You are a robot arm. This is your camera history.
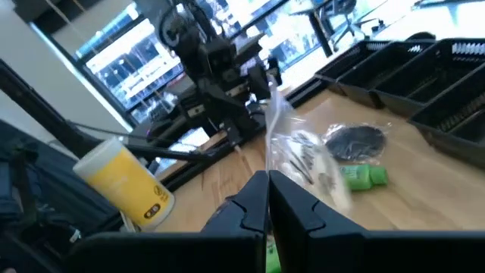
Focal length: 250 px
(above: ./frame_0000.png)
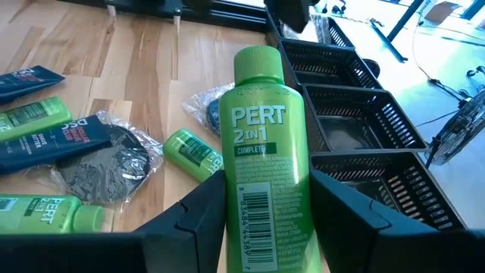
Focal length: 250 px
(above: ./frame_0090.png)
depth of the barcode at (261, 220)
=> Roughly 0.09 m from the viewpoint.
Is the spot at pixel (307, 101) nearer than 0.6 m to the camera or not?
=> Yep.
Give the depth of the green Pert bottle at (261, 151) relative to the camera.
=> The depth is 0.09 m.
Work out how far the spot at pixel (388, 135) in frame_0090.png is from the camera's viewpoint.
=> It's roughly 0.37 m from the lens.
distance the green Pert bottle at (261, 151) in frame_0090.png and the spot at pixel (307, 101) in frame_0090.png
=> About 0.25 m apart.
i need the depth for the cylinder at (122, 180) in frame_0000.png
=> Its depth is about 0.52 m.
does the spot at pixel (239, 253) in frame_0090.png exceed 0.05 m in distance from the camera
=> Yep.
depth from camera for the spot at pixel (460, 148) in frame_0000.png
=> Close to 0.27 m.
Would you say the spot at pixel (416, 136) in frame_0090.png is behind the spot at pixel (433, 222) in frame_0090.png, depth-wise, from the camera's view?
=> Yep.
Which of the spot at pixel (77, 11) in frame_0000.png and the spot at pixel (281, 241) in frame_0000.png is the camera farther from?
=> The spot at pixel (77, 11) in frame_0000.png, I'd say.
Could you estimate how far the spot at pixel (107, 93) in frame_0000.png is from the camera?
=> Somewhere near 3.14 m.
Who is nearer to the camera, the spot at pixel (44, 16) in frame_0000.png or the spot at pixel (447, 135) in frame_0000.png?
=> Closer: the spot at pixel (447, 135) in frame_0000.png
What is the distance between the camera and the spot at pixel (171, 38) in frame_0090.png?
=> Roughly 0.41 m from the viewpoint.
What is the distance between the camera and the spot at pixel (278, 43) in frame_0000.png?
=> Somewhere near 3.39 m.
